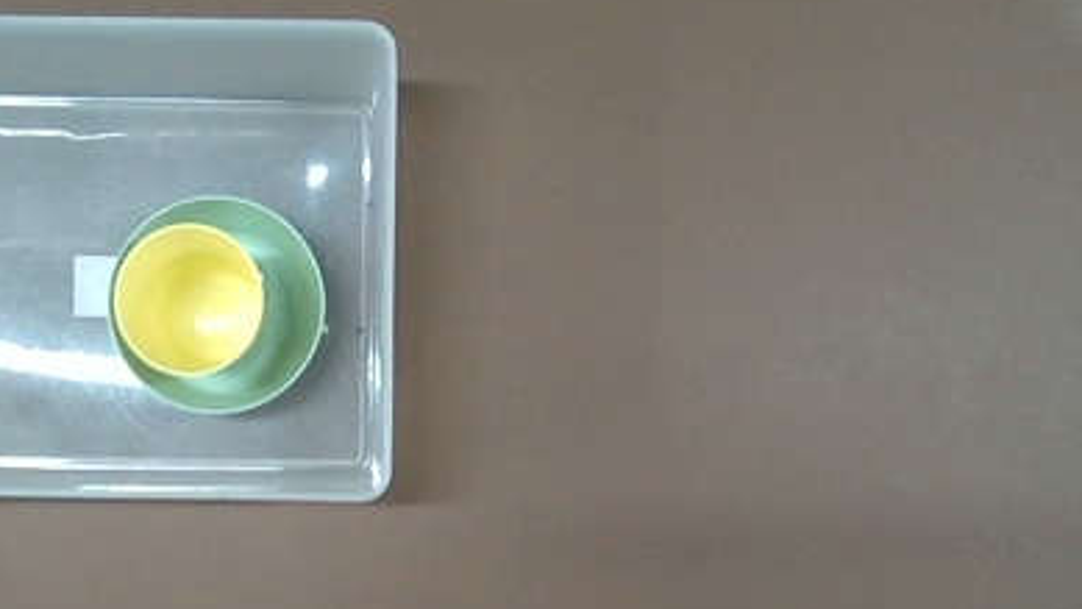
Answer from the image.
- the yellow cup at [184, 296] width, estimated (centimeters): 7.6
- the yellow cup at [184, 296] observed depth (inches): 22.2
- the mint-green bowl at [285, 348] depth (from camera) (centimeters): 58.6
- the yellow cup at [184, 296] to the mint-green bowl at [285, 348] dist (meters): 0.060
